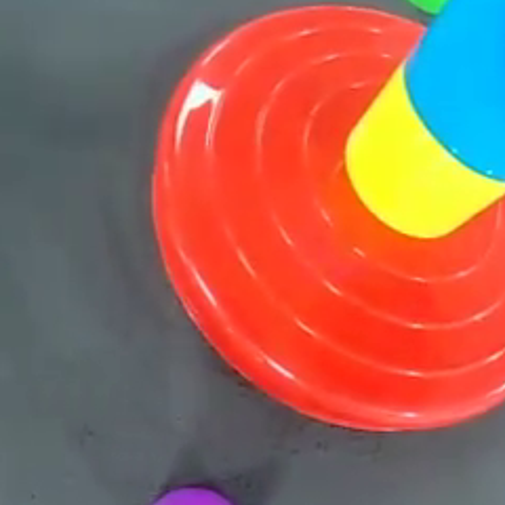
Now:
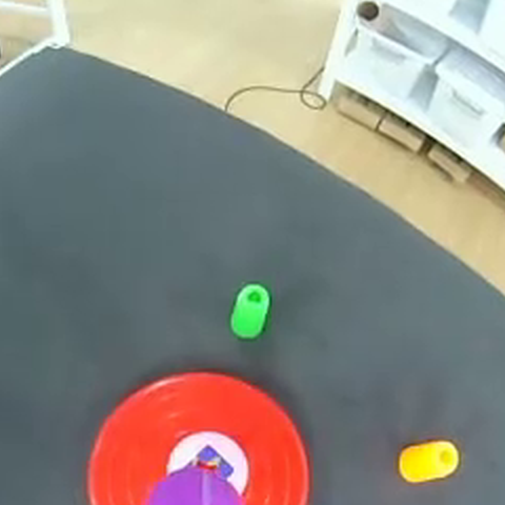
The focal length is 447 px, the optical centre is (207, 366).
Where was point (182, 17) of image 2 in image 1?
out of view
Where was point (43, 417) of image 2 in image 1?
[58, 74]
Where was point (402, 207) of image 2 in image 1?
hidden
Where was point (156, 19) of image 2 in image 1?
out of view
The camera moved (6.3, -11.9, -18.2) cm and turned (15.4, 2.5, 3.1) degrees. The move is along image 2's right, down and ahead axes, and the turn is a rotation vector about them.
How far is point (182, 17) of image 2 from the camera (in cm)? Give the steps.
Match in image 1: out of view, so can't triangulate
Estimated depth ~ 161.4 cm
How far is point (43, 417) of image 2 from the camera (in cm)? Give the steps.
Match in image 1: (58, 74)
Lens distortion: too large to triangulate
Estimated depth ~ 35.6 cm
